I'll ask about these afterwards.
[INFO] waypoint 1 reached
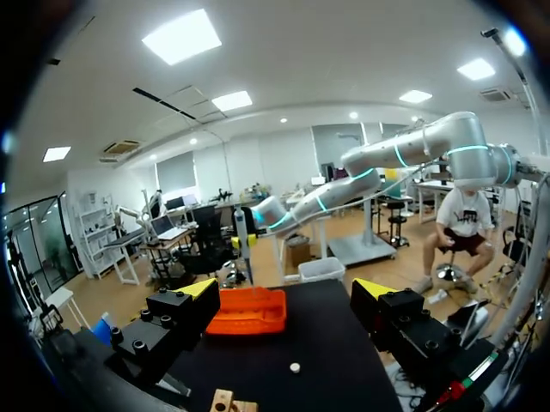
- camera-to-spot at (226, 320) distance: 44.3 centimeters
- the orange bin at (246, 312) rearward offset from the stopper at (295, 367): 26.7 centimeters
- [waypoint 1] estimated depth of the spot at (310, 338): 43.2 centimeters
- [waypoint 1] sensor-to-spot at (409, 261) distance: 182.7 centimeters
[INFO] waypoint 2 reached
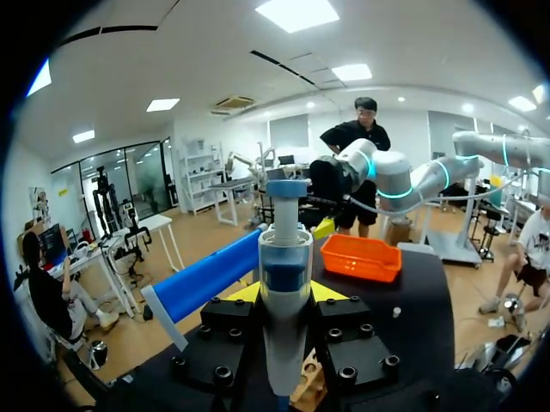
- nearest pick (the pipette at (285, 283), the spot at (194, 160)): the pipette at (285, 283)
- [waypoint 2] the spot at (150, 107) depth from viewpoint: 236.7 centimeters
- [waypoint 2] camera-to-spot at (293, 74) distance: 243.8 centimeters
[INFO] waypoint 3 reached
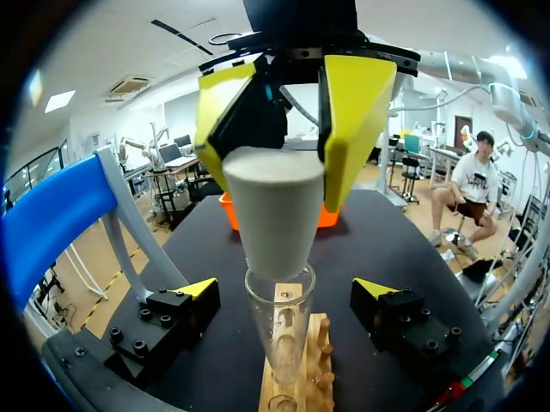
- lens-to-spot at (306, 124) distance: 453.3 centimeters
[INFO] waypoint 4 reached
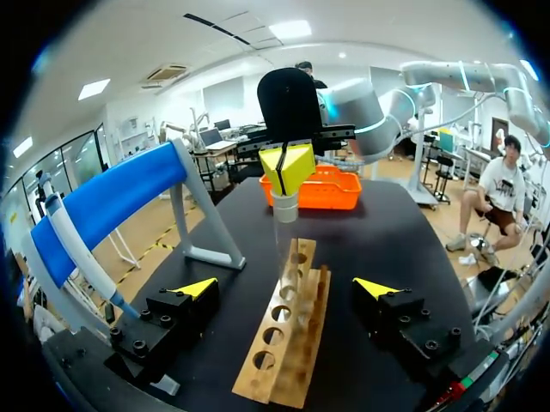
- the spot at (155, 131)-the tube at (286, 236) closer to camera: the tube at (286, 236)
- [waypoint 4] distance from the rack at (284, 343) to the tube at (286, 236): 11.2 centimeters
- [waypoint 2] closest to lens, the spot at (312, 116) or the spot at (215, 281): the spot at (215, 281)
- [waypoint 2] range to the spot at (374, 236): 241.6 centimeters
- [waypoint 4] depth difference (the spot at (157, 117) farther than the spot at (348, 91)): 336.6 centimeters
